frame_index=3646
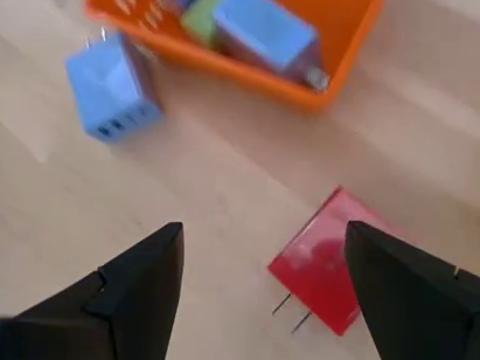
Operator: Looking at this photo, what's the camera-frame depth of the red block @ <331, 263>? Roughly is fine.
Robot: The red block @ <331, 263> sits about 180 mm away.
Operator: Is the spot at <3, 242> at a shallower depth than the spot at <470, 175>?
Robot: no
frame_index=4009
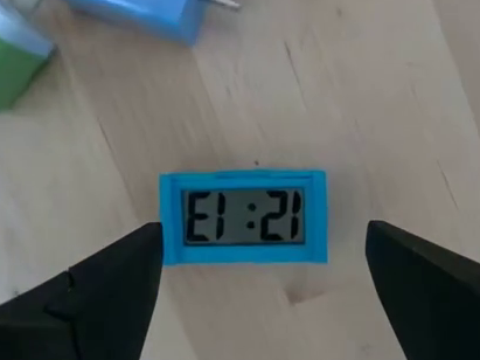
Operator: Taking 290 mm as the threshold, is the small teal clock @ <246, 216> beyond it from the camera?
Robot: no
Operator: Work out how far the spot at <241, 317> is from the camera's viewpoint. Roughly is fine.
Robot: That's 162 mm.
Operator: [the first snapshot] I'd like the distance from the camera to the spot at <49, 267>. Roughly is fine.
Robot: The camera is 247 mm from the spot at <49, 267>.
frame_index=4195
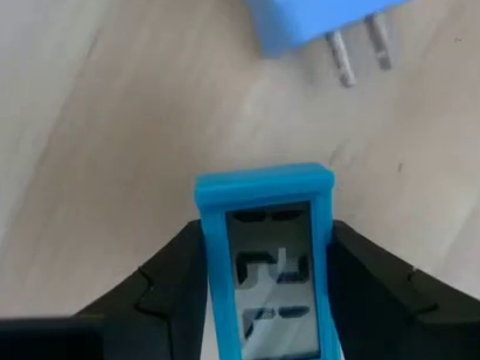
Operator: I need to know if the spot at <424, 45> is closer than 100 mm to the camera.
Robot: no
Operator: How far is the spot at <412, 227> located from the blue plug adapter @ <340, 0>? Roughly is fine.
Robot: Looks like 86 mm.
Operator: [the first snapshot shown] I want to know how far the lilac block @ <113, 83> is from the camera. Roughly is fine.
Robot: Looks like 232 mm.
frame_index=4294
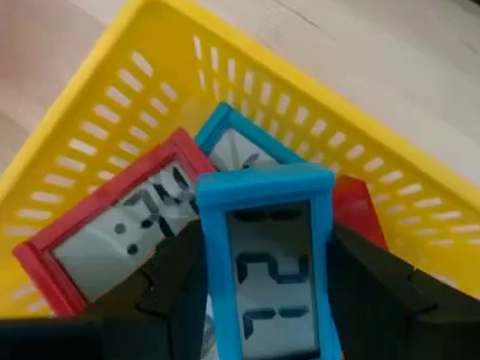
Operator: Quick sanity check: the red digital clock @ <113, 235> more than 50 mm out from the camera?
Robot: yes
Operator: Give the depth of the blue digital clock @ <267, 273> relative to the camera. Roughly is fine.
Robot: I'd say 98 mm.
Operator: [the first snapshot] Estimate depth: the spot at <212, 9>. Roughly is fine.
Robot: I'd estimate 218 mm.
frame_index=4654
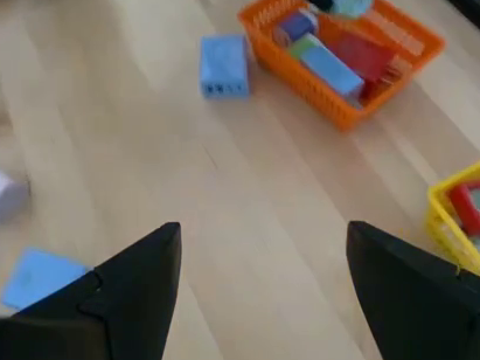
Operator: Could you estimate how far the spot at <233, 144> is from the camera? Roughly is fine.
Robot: The camera is 359 mm from the spot at <233, 144>.
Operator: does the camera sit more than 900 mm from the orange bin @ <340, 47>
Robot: no
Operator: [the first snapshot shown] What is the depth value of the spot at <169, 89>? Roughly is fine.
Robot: Around 253 mm.
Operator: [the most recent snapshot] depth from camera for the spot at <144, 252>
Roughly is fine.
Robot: That's 84 mm.
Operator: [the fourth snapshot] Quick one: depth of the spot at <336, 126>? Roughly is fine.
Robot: Estimated at 117 mm.
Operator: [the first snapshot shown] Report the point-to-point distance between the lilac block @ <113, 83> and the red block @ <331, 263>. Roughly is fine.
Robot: About 165 mm.
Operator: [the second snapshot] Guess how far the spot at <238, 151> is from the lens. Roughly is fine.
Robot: Depth: 155 mm.
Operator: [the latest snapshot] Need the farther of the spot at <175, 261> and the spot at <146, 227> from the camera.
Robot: The farther one is the spot at <146, 227>.
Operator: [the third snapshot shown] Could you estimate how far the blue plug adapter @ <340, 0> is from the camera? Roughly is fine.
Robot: It's roughly 93 mm from the lens.
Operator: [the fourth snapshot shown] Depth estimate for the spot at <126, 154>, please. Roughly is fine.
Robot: It's roughly 150 mm from the lens.
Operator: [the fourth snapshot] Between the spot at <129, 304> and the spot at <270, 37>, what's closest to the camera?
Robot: The spot at <129, 304> sits closer.
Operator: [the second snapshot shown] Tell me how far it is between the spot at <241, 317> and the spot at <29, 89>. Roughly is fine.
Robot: ~131 mm
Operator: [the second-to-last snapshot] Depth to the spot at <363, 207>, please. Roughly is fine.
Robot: 129 mm.
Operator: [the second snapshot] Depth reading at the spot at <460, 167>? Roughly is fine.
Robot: That's 151 mm.
